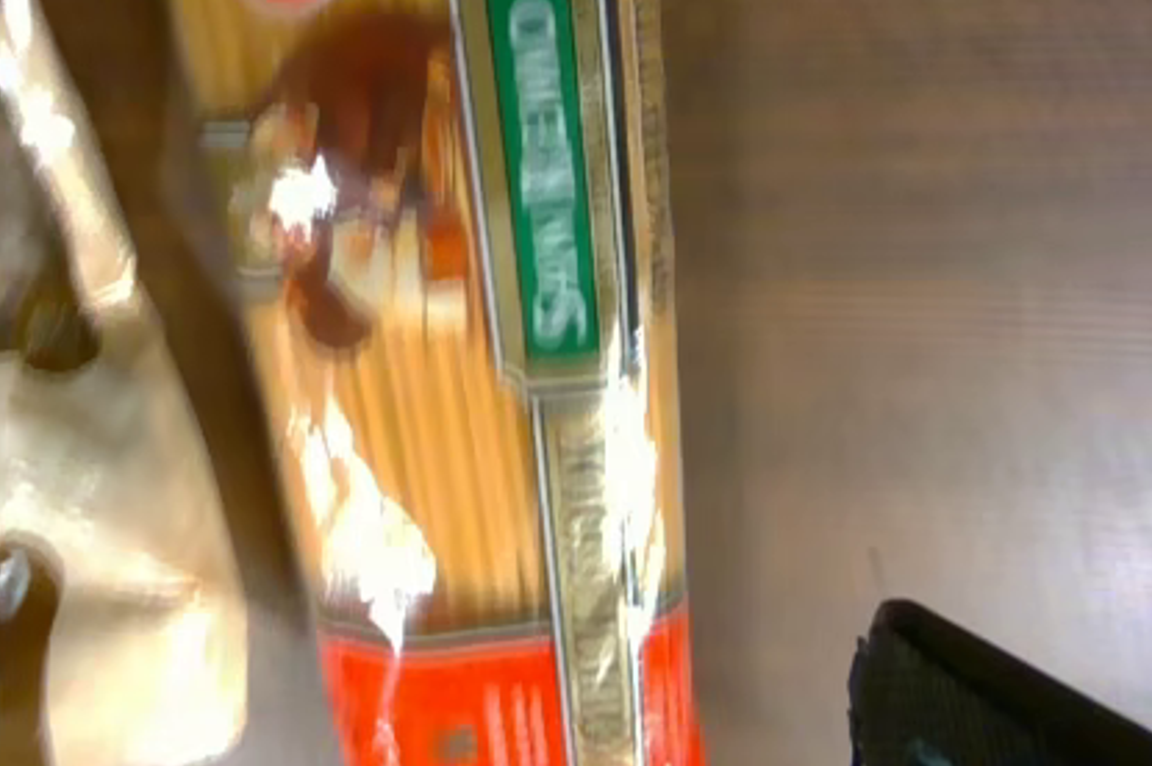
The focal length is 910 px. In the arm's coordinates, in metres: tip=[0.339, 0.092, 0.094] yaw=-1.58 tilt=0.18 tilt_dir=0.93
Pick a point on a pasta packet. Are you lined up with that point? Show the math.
Pasta packet: pixel (478, 253)
Going straight down, the gripper lands at: (509, 387)
Offset right in the picture ≈ -0.005 m
Offset up in the picture ≈ 0.025 m
Picture right, in the arm's axes = (cos(yaw), sin(yaw)) = (cos(-1.58), sin(-1.58)) = (-0.009, -1.000)
Picture up, in the arm's axes = (-sin(yaw), cos(yaw)) = (1.000, -0.009)
Move = offset right × picture right + offset up × picture up = -0.005 × (-0.009, -1.000) + 0.025 × (1.000, -0.009) = (0.025, 0.005) m
New position = tip + move = (0.339, 0.092) + (0.025, 0.005) = (0.364, 0.097) m
Length of the move = √(0.025² + 0.005²) = 0.025 m
Lined up (within 0.02 m)? 0.025 ≥ 0.02, so no
